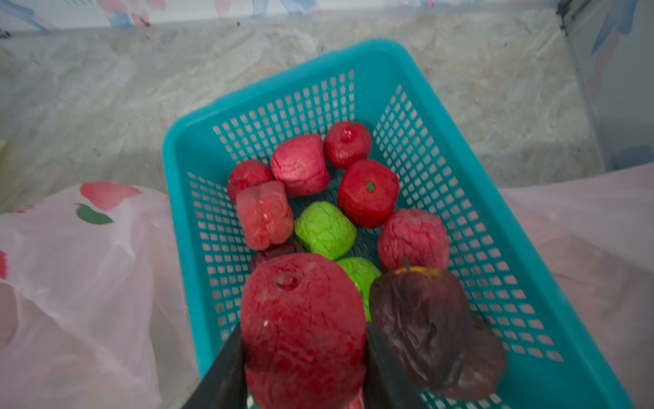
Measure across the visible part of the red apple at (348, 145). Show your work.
Actual size ≈ 5.9 cm
Edges: (324, 145), (372, 145)
Size in pixels = 372 - 324 = 48 px
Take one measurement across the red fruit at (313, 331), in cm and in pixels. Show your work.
Actual size ≈ 4.3 cm
Edges: (242, 331), (365, 331)
Size in pixels = 365 - 242 = 123 px
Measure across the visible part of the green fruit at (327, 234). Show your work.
Actual size ≈ 6.4 cm
Edges: (303, 210), (346, 253)
Size in pixels = √((346 - 303)² + (253 - 210)²) = 61 px
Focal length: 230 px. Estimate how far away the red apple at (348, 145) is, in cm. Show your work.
Distance = focal length × actual size / size in pixels = 230 × 5.9 / 48 = 28.3 cm
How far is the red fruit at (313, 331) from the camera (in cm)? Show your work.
Distance = focal length × actual size / size in pixels = 230 × 4.3 / 123 = 8.0 cm
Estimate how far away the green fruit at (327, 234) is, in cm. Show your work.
Distance = focal length × actual size / size in pixels = 230 × 6.4 / 61 = 24.1 cm
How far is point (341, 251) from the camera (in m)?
0.251
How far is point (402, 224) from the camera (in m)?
0.233
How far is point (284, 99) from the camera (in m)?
0.253
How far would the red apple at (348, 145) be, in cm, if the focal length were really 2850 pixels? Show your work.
Distance = focal length × actual size / size in pixels = 2850 × 5.9 / 48 = 350.3 cm
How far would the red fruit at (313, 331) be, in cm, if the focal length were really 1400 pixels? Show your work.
Distance = focal length × actual size / size in pixels = 1400 × 4.3 / 123 = 48.9 cm
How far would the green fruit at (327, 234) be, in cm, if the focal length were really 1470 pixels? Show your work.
Distance = focal length × actual size / size in pixels = 1470 × 6.4 / 61 = 154.2 cm
